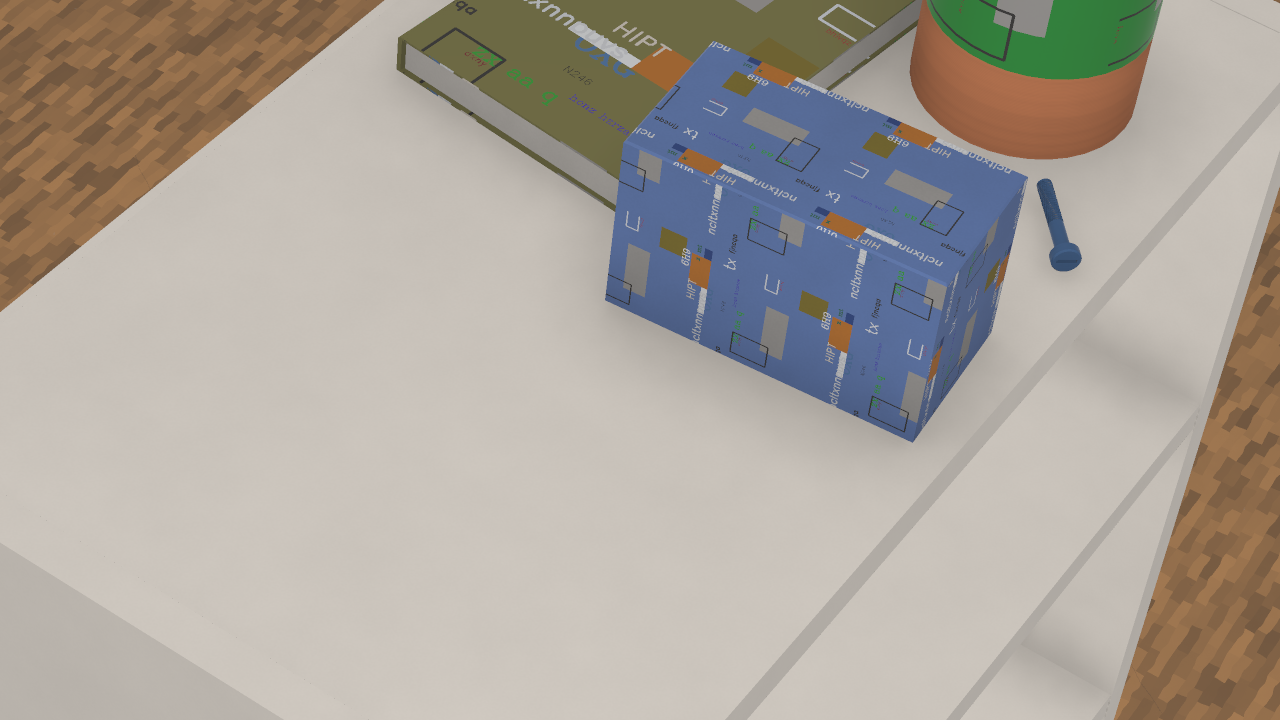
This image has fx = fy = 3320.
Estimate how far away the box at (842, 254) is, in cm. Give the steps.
True size ≈ 14.5 cm
Edges: (622, 159), (993, 319)
Size in the image = sqrt((993 - 622)^2 + (319 - 159)^2) = 404 px
Depth = focal length * true size / size in the image = 3320 * 14.5 / 404 = 119.2 cm
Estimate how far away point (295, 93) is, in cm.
124.0
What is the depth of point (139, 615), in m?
1.060
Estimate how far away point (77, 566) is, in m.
1.071
